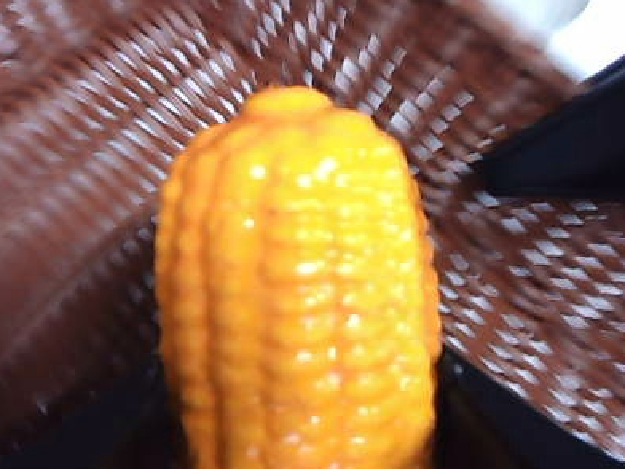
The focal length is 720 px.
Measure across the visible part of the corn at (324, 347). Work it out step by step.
Physical size ≈ 4.5 cm
Edges: (162, 348), (439, 347)
Size in pixels = sqrt((439 - 162)^2 + (348 - 347)^2) = 277 px
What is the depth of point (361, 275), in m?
0.109
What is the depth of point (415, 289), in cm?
11.5
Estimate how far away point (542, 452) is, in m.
0.091
